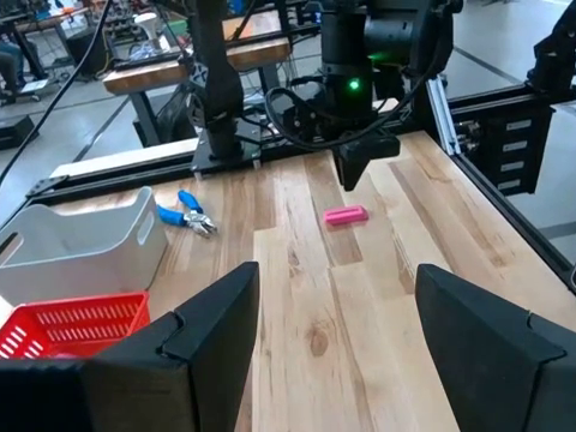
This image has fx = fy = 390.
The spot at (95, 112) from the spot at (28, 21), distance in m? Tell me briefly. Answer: roughly 0.96 metres
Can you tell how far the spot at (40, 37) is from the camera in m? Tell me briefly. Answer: Somewhere near 3.84 metres.
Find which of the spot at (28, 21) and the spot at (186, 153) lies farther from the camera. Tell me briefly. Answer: The spot at (28, 21) is deeper.
